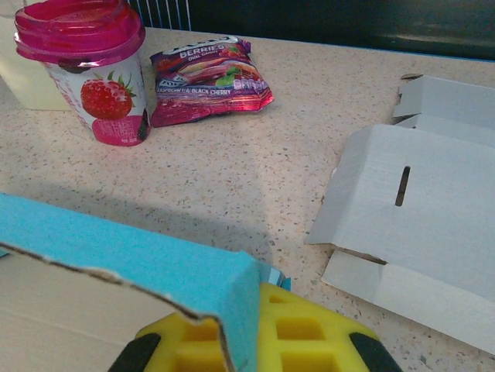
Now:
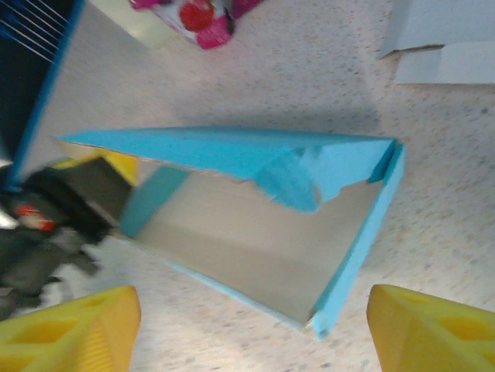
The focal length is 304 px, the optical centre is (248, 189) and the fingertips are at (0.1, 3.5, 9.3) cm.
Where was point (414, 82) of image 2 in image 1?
[347, 291]
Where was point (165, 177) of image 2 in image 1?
out of view
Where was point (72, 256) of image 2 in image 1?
out of view
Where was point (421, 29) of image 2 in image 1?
[361, 233]
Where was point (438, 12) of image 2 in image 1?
[379, 223]
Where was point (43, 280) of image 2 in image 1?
out of view
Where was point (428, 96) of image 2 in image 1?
[360, 314]
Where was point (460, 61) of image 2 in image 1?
[402, 289]
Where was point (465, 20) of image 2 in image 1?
[406, 244]
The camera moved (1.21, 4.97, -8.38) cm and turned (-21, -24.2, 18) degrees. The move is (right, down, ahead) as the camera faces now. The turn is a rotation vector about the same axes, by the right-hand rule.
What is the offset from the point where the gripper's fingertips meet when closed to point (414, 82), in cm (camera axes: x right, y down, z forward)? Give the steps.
Match in image 1: (347, 291)
Lens distortion: small
Without the rotation = (347, 291) rotated by (21, 24.2, -18) degrees = (532, 120)
Parallax in x = 532 - 414 = 118 px
Pixels from centre = 532 - 248 = 284 px
Depth = (focal length * move right - pixels from centre * move ahead) / parallax = (304 * 1.21 - 284 * (-8.38)) / 118 = (367.84 - (-2379.92)) / 118 = 2747.76 / 118 = 23.3 cm
Right of the camera ~ 12.9 cm
Down from the camera ~ -8.3 cm
Offset = (right, down, depth) - fingertips = (12.9, -8.3, 23.3) - (0.1, 3.5, 9.3) = (12.8, -11.8, 14.0) cm
Would the fingertips close on that exact spot? no
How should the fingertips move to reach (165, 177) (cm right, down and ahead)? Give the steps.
Match in image 1: out of view, so can't triangulate
Depth by eye ~ 32.0 cm
Right of the camera = (x - centre x) * depth / focal length = (165 - 248) * 32.0 / 304 = -8.7 cm
Down from the camera = (y - centre y) * depth / focal length = (177 - 189) * 32.0 / 304 = -1.3 cm
Offset = (right, down, depth) - fingertips = (-8.7, -1.3, 32.0) - (0.1, 3.5, 9.3) = (-8.8, -4.8, 22.7) cm
Would the fingertips close on that exact spot? no
